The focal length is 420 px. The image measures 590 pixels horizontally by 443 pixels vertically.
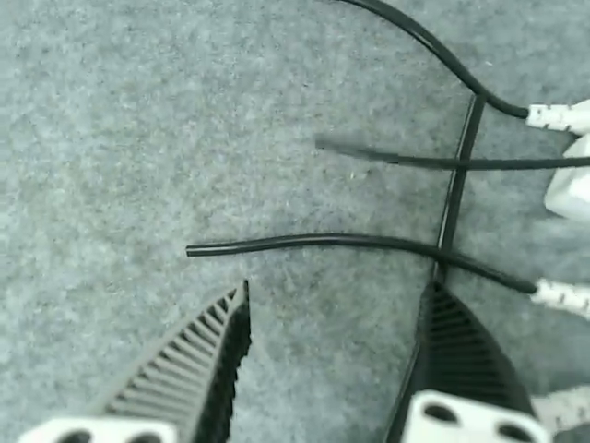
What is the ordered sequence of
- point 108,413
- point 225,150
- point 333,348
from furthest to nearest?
point 225,150 > point 333,348 > point 108,413

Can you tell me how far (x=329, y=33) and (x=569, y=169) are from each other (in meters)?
0.11

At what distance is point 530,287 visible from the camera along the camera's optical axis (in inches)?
5.88

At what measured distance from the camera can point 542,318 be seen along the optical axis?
148 mm

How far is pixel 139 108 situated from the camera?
18.5 centimetres

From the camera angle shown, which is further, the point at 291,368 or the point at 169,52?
the point at 169,52

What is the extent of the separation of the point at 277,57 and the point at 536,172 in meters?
0.12

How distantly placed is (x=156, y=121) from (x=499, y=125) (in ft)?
0.47

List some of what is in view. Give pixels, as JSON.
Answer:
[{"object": "black cord", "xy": [313, 242]}]

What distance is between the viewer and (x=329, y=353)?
15.4cm

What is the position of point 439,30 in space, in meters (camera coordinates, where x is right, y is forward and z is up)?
(0.062, 0.176, 0.081)

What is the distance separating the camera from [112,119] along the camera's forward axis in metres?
0.18

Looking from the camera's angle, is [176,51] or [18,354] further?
[176,51]

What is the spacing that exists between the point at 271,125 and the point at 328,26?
0.170 ft

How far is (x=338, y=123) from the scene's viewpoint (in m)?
0.17

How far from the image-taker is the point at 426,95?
0.17 meters

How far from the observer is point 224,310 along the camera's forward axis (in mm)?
111

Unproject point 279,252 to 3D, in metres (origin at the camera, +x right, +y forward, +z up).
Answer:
(-0.005, 0.164, -0.012)
